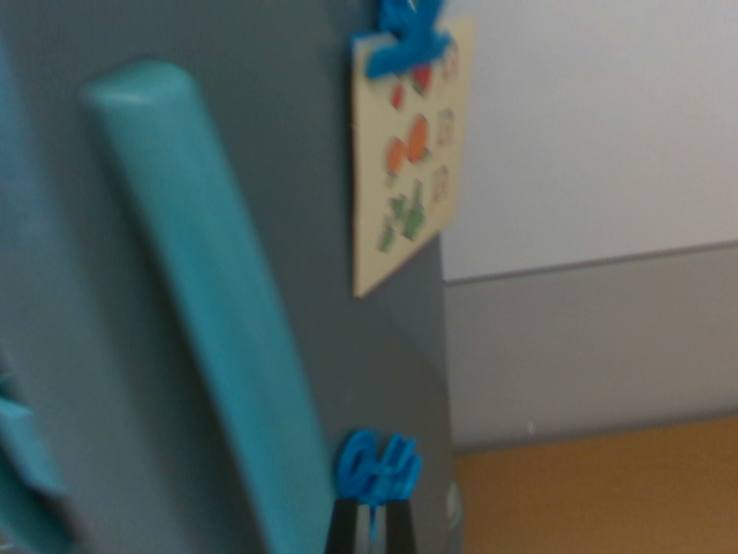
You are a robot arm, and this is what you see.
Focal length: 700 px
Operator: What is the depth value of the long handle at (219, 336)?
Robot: 14.5 centimeters
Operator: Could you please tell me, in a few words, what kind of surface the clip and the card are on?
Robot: A grey, door-like panel
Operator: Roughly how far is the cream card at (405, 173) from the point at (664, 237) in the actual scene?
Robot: 27.5 centimeters
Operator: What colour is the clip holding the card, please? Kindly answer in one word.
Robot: Blue
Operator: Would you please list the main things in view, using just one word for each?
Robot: Handle, door, card, clip, wall, gripper
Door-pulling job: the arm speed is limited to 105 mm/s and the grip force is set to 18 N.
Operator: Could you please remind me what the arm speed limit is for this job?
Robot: The arm speed limit is 105 mm/s.
